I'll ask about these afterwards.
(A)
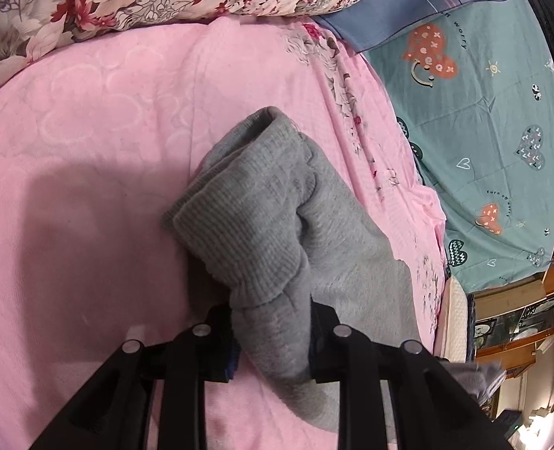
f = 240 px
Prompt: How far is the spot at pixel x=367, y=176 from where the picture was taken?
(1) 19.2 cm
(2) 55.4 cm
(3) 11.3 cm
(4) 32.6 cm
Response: (4) 32.6 cm

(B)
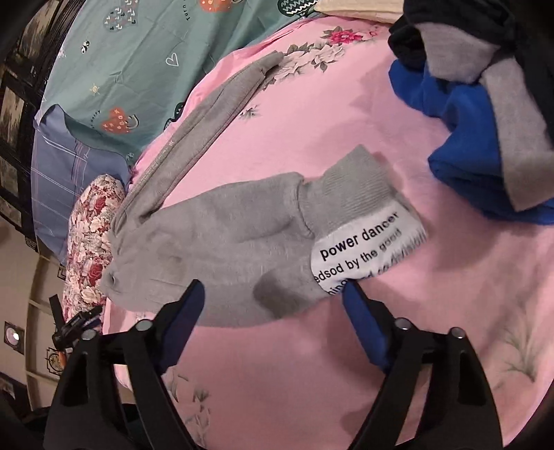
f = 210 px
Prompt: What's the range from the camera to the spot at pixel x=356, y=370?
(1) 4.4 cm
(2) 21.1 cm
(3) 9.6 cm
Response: (3) 9.6 cm

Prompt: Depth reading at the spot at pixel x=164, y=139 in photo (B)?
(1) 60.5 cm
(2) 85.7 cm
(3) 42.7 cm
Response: (1) 60.5 cm

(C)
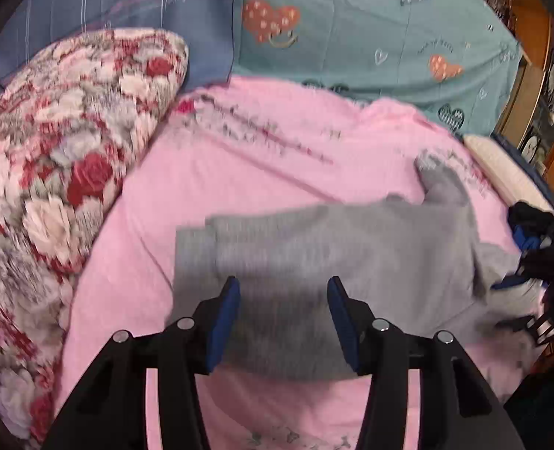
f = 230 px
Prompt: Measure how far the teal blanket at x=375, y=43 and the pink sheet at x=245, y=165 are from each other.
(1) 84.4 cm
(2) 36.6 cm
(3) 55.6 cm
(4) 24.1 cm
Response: (3) 55.6 cm

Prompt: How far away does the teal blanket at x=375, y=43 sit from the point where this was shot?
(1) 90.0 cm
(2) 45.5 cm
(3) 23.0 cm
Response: (2) 45.5 cm

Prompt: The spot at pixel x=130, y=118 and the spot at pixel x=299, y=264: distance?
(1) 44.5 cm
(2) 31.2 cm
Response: (2) 31.2 cm

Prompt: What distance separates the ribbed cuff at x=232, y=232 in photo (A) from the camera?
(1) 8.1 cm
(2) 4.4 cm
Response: (1) 8.1 cm

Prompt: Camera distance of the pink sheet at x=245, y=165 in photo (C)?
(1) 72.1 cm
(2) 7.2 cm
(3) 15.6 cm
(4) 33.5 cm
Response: (4) 33.5 cm

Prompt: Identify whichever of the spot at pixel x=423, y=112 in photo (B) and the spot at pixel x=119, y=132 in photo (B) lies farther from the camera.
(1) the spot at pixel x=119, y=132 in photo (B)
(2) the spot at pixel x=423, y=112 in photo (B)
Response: (1) the spot at pixel x=119, y=132 in photo (B)

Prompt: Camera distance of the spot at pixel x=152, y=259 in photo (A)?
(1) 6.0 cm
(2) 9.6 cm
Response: (2) 9.6 cm

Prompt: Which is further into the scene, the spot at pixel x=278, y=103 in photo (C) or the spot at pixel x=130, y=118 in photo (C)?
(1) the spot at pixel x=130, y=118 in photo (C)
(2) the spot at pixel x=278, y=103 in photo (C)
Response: (2) the spot at pixel x=278, y=103 in photo (C)

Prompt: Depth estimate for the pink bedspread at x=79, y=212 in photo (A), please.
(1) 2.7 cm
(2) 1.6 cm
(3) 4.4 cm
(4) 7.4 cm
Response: (4) 7.4 cm

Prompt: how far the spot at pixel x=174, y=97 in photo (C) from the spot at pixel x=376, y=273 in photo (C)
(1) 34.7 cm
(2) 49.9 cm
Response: (2) 49.9 cm

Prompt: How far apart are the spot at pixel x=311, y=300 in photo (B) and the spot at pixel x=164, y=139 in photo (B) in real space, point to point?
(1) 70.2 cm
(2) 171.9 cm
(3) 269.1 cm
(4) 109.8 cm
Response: (1) 70.2 cm

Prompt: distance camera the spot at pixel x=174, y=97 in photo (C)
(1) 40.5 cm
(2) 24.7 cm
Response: (1) 40.5 cm

